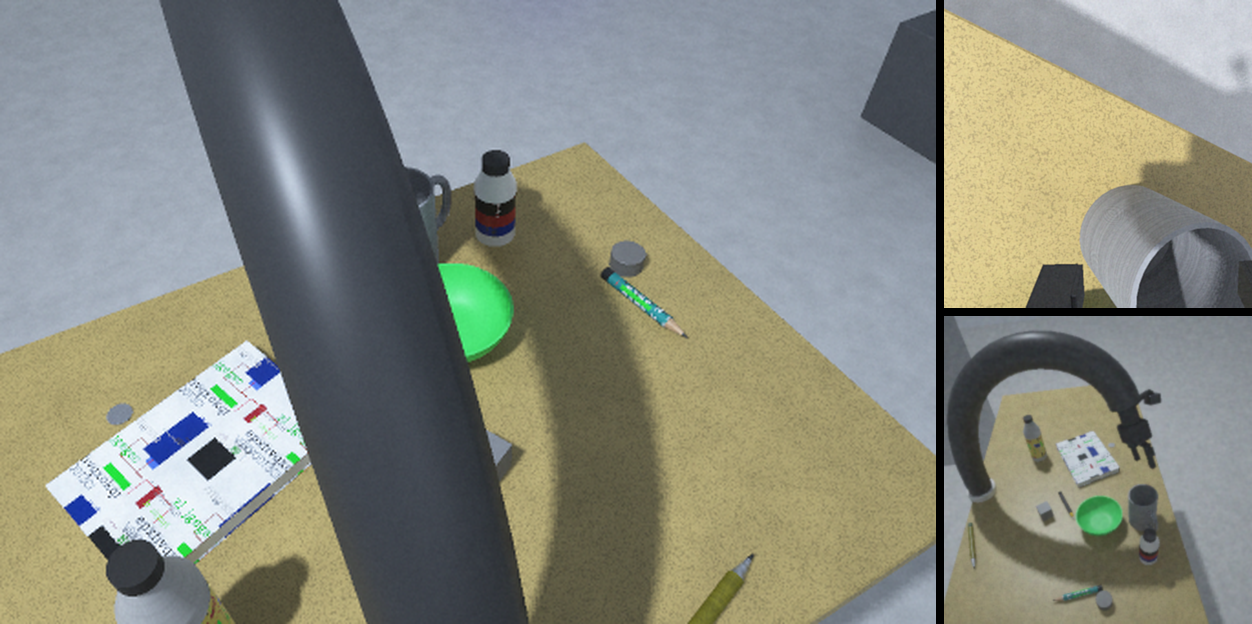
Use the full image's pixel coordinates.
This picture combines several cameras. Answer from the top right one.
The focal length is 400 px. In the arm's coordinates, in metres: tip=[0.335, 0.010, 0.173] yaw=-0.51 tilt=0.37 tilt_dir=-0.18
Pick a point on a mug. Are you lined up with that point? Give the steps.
Mug: at (1177, 267)
Spot straight below the gripper: (1066, 189)
Offset right in the image ≈ 0.073 m
Offset up in the image ≈ -0.059 m
Image right, in the arm's axes = (cos(yaw), sin(yaw)) = (cos(-0.51), sin(-0.51)) = (0.873, -0.488)
Image up, in the arm's axes = (-sin(yaw), cos(yaw)) = (0.488, 0.873)
Move = offset right × image right + offset up × image up = 0.073 × (0.873, -0.488) + (-0.059) × (0.488, 0.873) = (0.035, -0.087) m
Goal = tip + move = (0.335, 0.010) + (0.035, -0.087) = (0.370, -0.077) m
Length of the move = √(0.035² + (-0.087)²) = 0.094 m
Lined up (within 0.02 m)? 0.094 ≥ 0.02, so no
